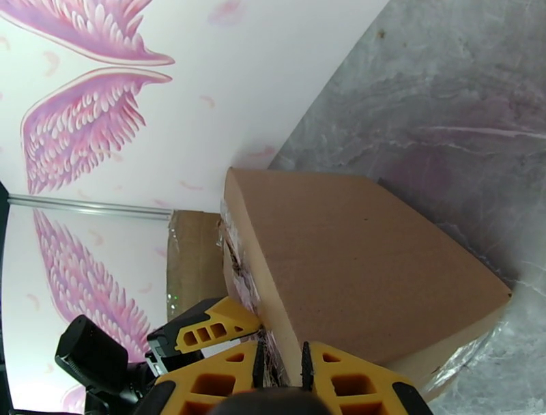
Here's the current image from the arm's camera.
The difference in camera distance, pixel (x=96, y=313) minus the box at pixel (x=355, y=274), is 0.570 m.
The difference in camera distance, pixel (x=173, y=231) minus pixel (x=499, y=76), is 0.338 m.
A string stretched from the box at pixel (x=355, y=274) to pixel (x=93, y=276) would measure 0.920 m.
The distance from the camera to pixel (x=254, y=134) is 0.600 m.
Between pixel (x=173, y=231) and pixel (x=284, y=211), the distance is 0.353 m.
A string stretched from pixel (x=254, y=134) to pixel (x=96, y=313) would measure 0.744 m.
